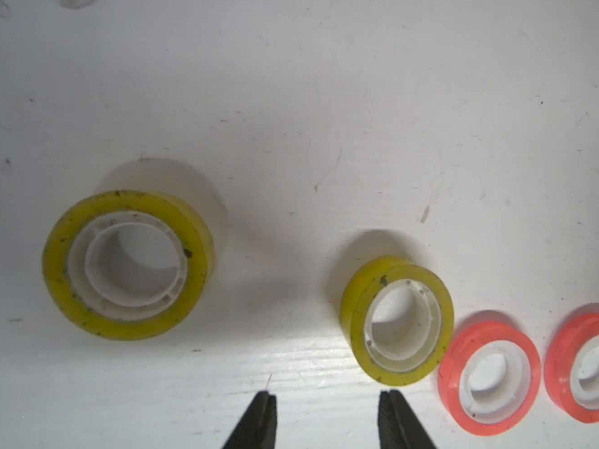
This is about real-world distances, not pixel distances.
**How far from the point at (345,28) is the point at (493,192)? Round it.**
0.10 m

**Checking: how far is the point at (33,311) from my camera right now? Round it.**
0.12 m

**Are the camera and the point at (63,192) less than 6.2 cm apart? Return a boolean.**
false

